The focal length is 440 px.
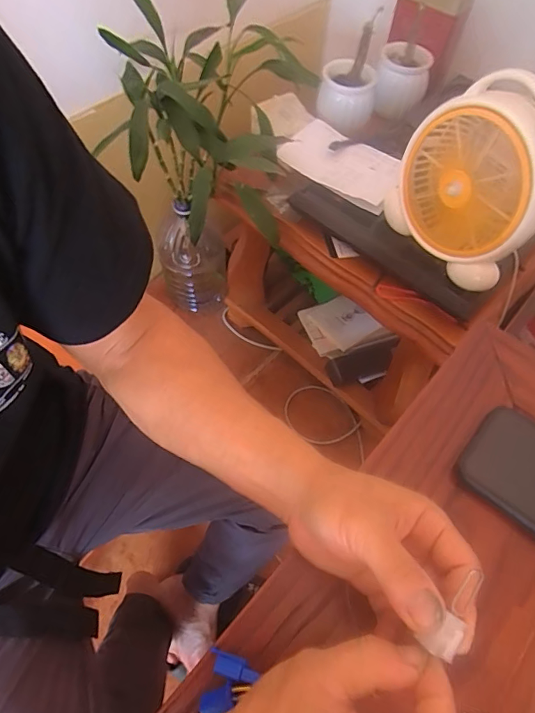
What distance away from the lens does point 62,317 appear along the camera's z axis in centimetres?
30.2

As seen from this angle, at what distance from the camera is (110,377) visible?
35.0 centimetres

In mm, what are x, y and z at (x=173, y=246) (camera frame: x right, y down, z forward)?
(-222, -254, 1073)

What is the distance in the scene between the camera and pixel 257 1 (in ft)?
4.075

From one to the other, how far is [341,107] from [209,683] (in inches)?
35.95

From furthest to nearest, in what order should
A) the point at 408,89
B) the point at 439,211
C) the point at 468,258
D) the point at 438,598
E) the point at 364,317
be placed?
the point at 364,317 > the point at 408,89 > the point at 439,211 > the point at 468,258 > the point at 438,598

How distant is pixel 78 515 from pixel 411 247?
61.2 cm

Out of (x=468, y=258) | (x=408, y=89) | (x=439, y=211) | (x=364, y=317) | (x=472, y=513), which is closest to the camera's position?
(x=472, y=513)

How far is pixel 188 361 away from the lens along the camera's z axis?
13.34 inches

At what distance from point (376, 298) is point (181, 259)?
53.3cm

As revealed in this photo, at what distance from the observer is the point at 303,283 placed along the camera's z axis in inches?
45.30

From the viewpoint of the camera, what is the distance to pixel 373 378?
104.1 centimetres

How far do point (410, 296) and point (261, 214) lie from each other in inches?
10.94

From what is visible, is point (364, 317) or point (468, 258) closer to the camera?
point (468, 258)

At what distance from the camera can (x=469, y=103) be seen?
1.866ft

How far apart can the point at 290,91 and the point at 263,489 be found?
32.16 inches

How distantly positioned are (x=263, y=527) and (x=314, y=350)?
56.8 cm

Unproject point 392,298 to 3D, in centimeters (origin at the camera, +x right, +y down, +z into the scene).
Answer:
(20.5, -9.2, 73.1)

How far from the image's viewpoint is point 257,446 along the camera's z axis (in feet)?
1.002

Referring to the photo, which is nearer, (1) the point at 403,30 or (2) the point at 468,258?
(2) the point at 468,258

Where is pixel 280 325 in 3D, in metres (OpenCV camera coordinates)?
(0.034, -0.073, 1.142)

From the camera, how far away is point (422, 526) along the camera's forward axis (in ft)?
0.824

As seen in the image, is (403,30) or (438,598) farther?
(403,30)
